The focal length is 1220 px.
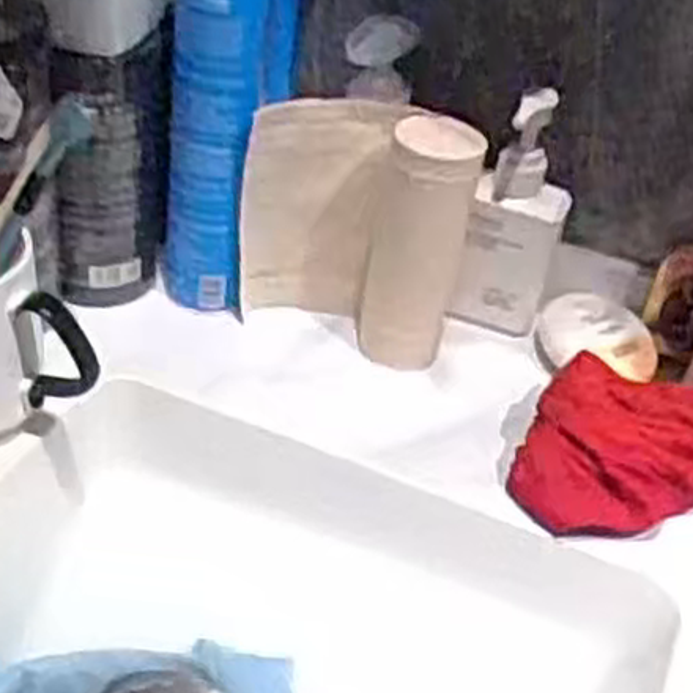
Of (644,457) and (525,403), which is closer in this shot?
(644,457)

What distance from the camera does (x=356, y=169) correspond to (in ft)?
2.255

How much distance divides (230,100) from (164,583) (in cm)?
27.9

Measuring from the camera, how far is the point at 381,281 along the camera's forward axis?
0.737 meters

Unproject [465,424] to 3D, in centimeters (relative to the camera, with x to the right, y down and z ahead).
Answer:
(6.7, 4.4, 69.8)

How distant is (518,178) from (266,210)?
142 mm

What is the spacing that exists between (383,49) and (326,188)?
8.1cm

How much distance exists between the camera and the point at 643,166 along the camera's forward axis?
0.715 meters

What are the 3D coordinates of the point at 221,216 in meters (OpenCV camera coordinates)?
(-0.071, -0.074, 0.699)

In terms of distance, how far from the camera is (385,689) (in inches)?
28.04

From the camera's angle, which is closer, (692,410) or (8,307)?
(8,307)

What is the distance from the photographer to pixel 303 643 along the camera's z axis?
719mm

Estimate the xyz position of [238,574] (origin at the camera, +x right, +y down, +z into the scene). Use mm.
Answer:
(-64, 135, 714)

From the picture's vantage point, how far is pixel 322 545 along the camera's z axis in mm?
706

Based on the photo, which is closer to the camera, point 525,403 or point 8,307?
point 8,307

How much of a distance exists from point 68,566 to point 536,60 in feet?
1.288

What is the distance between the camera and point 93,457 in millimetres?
686

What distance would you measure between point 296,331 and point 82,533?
0.175 meters

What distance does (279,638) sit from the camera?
2.355 feet

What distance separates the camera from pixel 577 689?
2.208 feet

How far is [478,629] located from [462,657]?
0.020m
